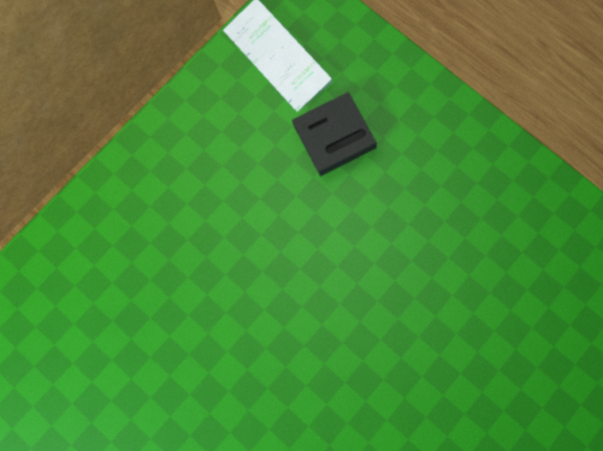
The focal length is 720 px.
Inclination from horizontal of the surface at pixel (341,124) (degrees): 0
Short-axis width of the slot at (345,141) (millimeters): 11
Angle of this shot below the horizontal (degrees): 79
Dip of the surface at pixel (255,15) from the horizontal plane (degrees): 14
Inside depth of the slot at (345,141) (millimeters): 12
